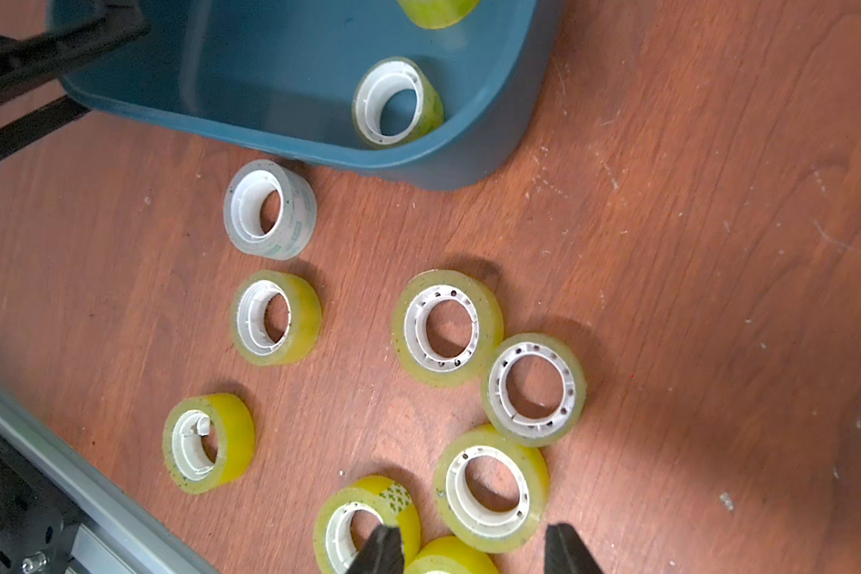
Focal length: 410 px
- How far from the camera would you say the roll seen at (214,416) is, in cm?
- Its depth is about 21.8 cm.
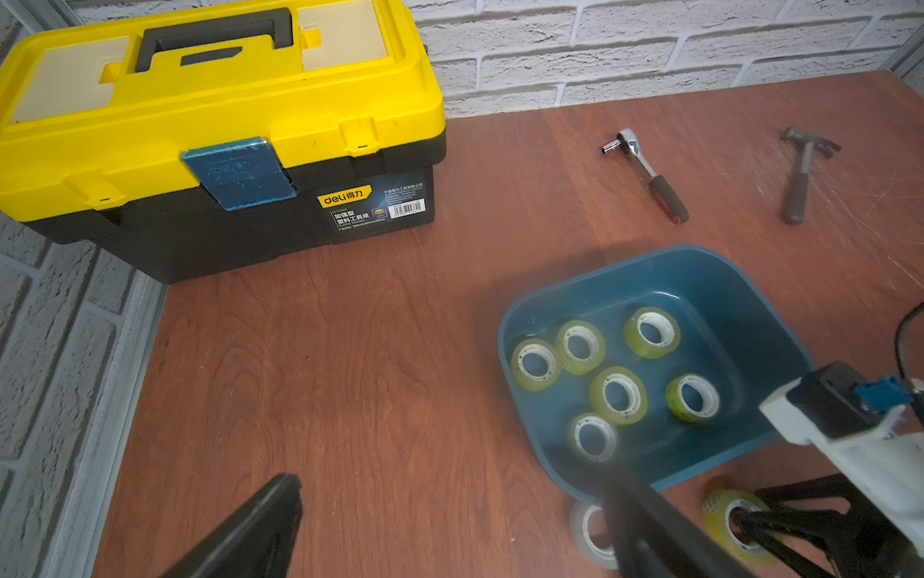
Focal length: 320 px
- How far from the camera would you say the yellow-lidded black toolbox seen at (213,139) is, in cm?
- Its depth is about 25.5 cm.
